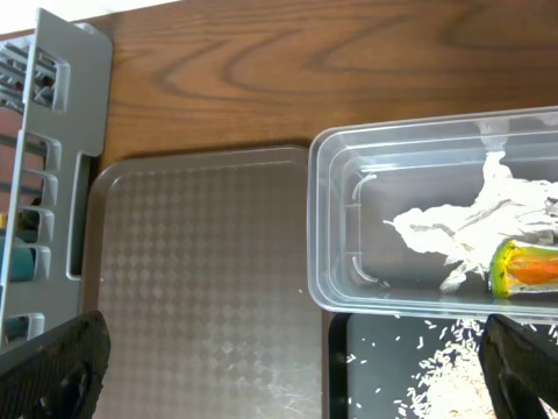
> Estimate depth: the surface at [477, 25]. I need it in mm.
Approximately 352 mm.
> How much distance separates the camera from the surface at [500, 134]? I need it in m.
Around 0.294 m.
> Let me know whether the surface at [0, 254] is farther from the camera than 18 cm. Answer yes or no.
yes
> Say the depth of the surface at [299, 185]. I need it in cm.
It's roughly 38.7 cm from the lens.
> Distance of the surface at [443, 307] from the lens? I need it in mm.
250 mm from the camera.
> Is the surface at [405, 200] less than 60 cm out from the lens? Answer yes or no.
yes
